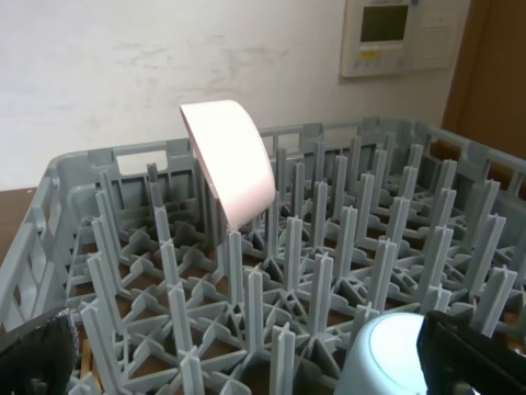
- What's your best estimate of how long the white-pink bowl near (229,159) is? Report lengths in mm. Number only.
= 102
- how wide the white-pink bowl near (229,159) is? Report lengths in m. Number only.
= 0.055
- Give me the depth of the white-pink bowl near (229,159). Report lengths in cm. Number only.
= 26.8
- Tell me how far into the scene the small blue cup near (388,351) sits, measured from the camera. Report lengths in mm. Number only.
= 171
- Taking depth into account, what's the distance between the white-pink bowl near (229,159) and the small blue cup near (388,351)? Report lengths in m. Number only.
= 0.163
